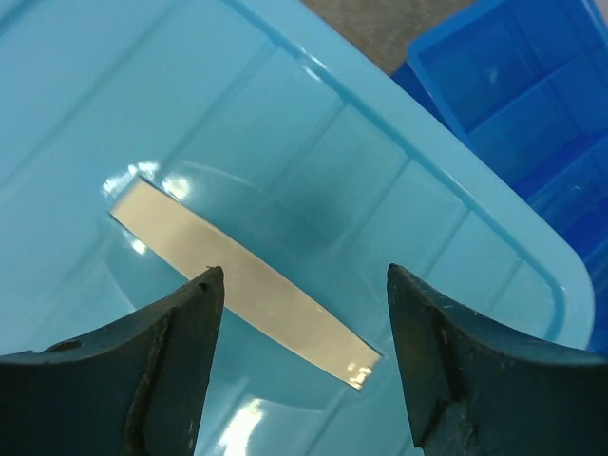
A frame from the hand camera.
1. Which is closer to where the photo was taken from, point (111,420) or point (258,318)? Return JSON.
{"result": "point (111,420)"}
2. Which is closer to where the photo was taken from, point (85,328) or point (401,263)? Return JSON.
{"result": "point (85,328)"}
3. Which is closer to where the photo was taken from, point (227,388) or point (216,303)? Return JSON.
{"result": "point (216,303)"}
